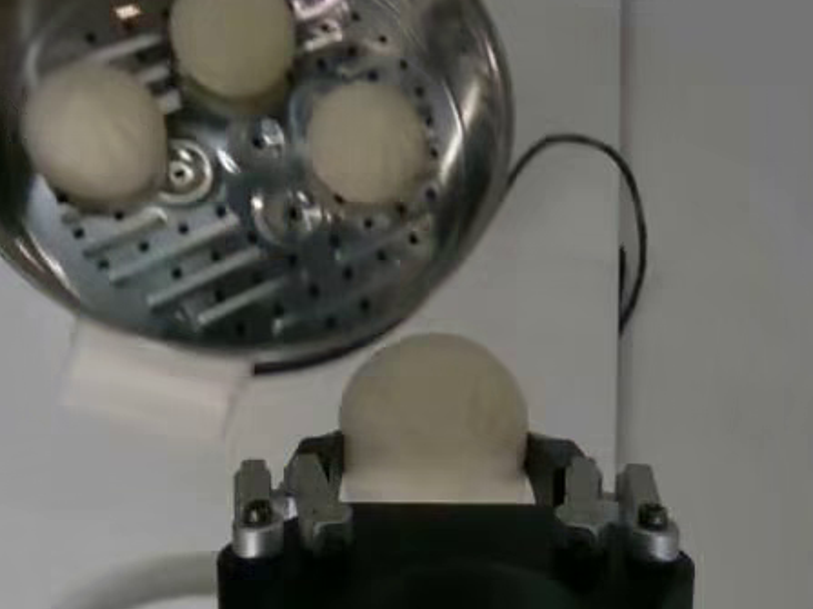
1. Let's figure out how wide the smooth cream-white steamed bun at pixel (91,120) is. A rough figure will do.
7 centimetres
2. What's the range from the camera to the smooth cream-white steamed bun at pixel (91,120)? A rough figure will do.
32 centimetres
